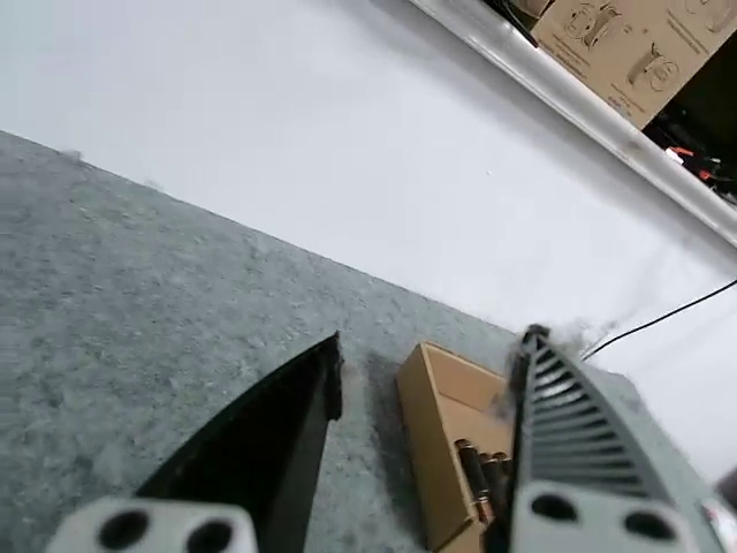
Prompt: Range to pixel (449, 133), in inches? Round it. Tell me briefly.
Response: Measured from the camera, pixel (449, 133) is 19 in away.

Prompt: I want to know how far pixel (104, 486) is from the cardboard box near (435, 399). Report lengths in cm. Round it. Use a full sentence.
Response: The segment joining pixel (104, 486) and the cardboard box near (435, 399) has a length of 21 cm.

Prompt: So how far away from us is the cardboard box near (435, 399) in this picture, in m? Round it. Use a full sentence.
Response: Looking through the camera, the cardboard box near (435, 399) is about 0.35 m away.

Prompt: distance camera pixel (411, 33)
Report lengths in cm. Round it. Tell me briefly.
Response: The depth of pixel (411, 33) is 41 cm.

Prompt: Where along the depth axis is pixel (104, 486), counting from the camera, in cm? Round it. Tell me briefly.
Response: The camera sees pixel (104, 486) at a depth of 23 cm.

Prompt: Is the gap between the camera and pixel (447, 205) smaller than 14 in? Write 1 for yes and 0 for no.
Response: 0

